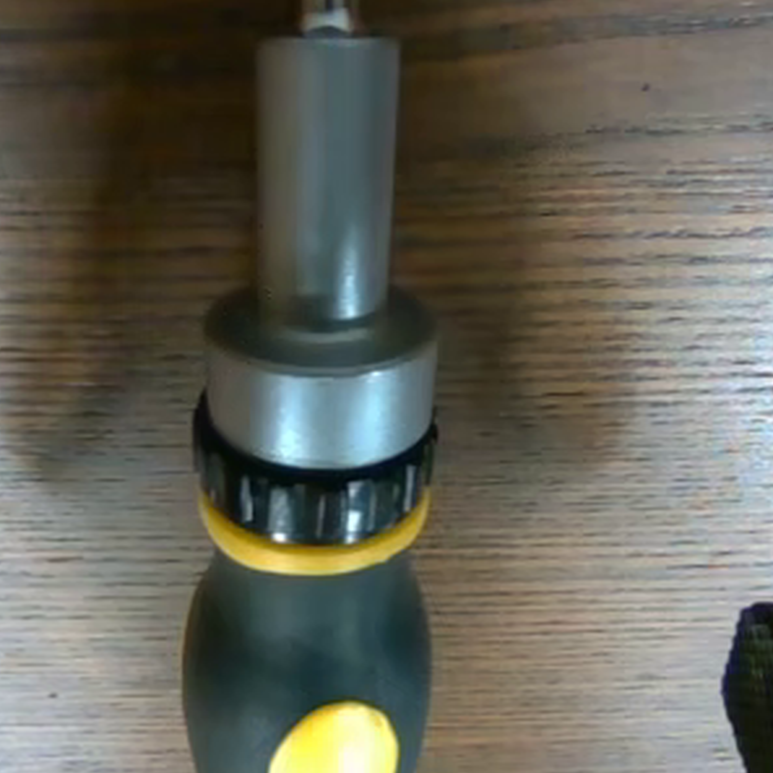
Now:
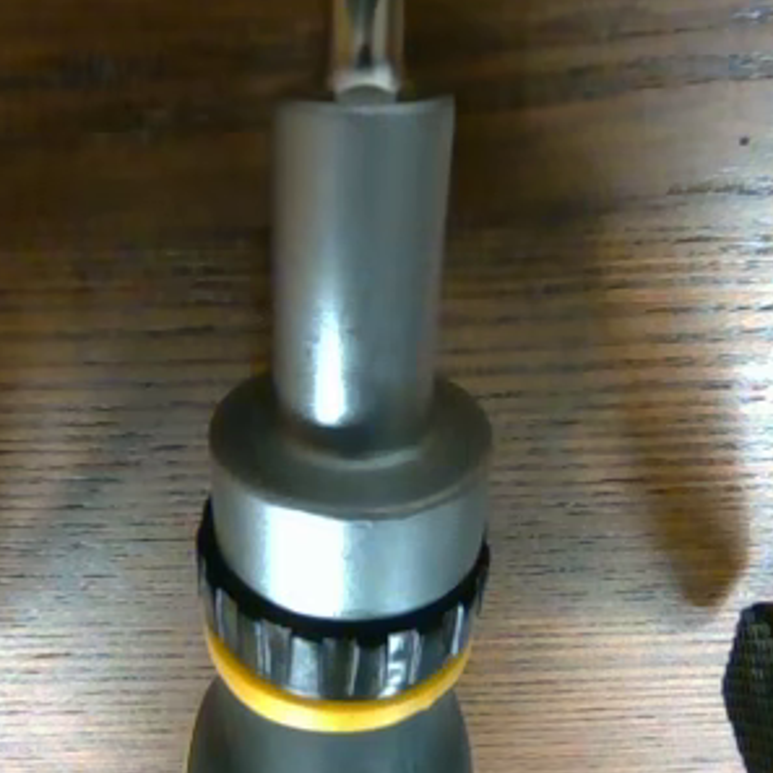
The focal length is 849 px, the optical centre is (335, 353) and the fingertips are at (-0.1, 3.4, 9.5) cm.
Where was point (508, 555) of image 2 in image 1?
[465, 464]
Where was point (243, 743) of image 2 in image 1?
[230, 602]
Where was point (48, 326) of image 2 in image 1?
[72, 245]
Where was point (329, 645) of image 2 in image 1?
[299, 491]
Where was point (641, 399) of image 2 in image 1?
[574, 317]
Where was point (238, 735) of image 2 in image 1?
[226, 596]
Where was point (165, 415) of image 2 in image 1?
[169, 327]
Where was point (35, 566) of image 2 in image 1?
[53, 470]
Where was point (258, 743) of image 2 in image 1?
[244, 597]
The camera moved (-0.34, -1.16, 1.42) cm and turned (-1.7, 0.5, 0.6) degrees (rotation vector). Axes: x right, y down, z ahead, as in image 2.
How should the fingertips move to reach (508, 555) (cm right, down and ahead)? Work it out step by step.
Same point in image 1: (465, 464)
Lens distortion: small
Without the rotation = (465, 464) rotated by (1.7, -0.5, -0.6) degrees = (458, 437)
Disparity in y = 437 − 555 = -118 px
Pixels from centre = 437 − 353 = 84 px
Depth = (focal length × move down − pixels from centre × move ahead) ÷ disparity = (849 × (-1.16) − 84 × 1.42) ÷ (-118) = (-984.84 − 119.28) ÷ (-118) = -1104.12 ÷ (-118) = 9.4 cm
Right of the camera = (x − centre x) × depth ÷ focal length = (508 − 335) × 9.4 ÷ 849 = 1.9 cm
Down from the camera = (y − centre y) × depth ÷ focal length = (555 − 353) × 9.4 ÷ 849 = 2.2 cm
From the fingertips = (right, down, depth) − fingertips = (1.9, 2.2, 9.4) − (-0.1, 3.4, 9.5) = (2.0, -1.2, -0.1) cm
Would the fingertips close on that exact spot? maybe
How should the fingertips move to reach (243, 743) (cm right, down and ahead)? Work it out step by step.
Same point in image 1: (230, 602)
Lens distortion: small
Without the rotation = (230, 602) rotated by (1.7, -0.5, -0.6) degrees = (226, 576)
Disparity in y = 576 − 743 = -167 px
Pixels from centre = 576 − 353 = 223 px
Depth = (focal length × move down − pixels from centre × move ahead) ÷ disparity = (849 × (-1.16) − 223 × 1.42) ÷ (-167) = (-984.84 − 316.66) ÷ (-167) = -1301.5 ÷ (-167) = 7.8 cm
Right of the camera = (x − centre x) × depth ÷ focal length = (243 − 335) × 7.8 ÷ 849 = -0.8 cm
Down from the camera = (y − centre y) × depth ÷ focal length = (743 − 353) × 7.8 ÷ 849 = 3.6 cm
From the fingertips = (right, down, depth) − fingertips = (-0.8, 3.6, 7.8) − (-0.1, 3.4, 9.5) = (-0.7, 0.2, -1.7) cm
Would the fingertips close on that exact spot? yes
